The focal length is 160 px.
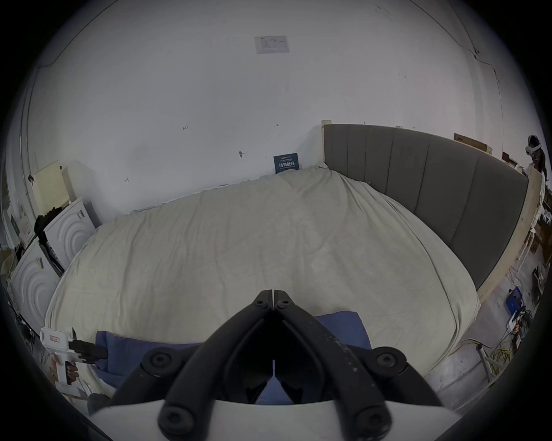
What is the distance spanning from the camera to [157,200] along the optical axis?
3.477 feet

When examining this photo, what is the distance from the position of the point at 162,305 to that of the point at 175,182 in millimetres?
978

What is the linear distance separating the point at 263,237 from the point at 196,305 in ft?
0.905

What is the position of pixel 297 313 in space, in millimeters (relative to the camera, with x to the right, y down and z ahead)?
(11, 49, 77)

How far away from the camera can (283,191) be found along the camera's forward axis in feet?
2.501

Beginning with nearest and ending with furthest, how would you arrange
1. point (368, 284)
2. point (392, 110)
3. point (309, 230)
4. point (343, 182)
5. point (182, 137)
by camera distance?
1. point (368, 284)
2. point (309, 230)
3. point (343, 182)
4. point (182, 137)
5. point (392, 110)

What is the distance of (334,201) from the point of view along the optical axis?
1.981 ft

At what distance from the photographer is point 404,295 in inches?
10.15

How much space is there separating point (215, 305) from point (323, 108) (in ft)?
4.181

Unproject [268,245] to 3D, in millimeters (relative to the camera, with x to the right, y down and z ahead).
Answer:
(-21, 71, 467)

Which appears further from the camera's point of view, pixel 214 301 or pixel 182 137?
pixel 182 137

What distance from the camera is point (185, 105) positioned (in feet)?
2.577

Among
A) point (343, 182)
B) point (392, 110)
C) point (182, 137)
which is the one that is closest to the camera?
point (343, 182)

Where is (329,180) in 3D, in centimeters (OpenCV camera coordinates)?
(27.2, -20.7, 79.0)

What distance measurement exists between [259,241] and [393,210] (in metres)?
0.457

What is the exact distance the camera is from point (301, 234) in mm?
481

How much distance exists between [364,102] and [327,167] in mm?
695

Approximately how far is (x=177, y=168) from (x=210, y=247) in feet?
2.731

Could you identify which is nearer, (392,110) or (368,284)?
(368,284)

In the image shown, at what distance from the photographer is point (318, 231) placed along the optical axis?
0.481 meters

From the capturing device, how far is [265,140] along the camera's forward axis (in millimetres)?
1024

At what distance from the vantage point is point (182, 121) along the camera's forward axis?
838 mm

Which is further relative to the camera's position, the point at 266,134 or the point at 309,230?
the point at 266,134
